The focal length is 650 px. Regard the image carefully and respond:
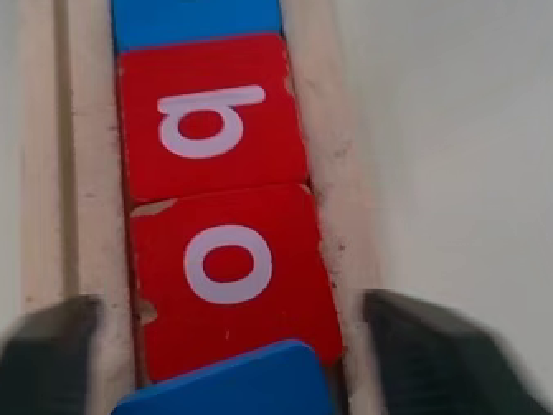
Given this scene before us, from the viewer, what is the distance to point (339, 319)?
0.105m

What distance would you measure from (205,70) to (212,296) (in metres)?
0.041

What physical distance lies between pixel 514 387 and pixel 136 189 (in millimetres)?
64

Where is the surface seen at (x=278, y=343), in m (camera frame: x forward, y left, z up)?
(0.095, 0.000, -0.020)

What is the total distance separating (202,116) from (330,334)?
0.141 ft

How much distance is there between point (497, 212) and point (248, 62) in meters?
0.051

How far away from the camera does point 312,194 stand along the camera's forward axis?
0.111 metres

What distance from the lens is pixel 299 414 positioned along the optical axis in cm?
9.2

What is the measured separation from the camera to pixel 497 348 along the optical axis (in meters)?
0.084

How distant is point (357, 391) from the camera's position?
106 millimetres

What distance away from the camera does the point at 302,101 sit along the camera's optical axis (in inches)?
4.69

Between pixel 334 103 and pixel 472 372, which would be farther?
pixel 334 103

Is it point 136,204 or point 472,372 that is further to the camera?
point 136,204

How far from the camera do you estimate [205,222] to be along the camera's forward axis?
0.105 metres

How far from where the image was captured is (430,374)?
88 mm

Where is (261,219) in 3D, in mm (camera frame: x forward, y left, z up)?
(106, 3, -2)

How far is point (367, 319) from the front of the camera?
0.342 ft

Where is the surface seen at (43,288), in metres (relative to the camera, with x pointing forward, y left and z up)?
(0.106, 0.039, -0.014)

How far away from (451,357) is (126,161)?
0.199ft
